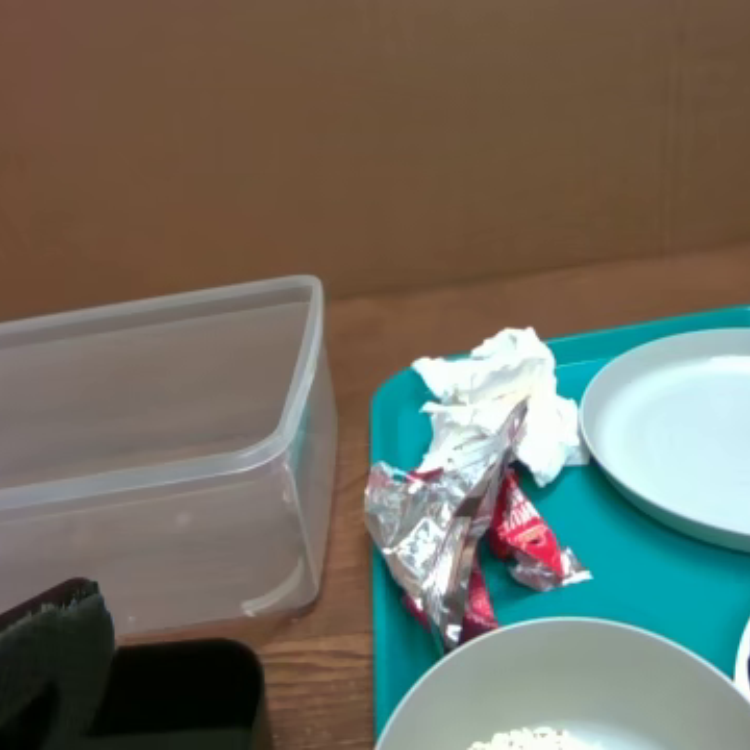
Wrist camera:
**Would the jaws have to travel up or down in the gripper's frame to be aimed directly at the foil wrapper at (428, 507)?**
down

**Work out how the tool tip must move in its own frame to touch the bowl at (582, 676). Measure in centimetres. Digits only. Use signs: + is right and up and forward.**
(+5.1, -11.8, +9.0)

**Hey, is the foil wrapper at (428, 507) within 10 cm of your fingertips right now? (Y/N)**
N

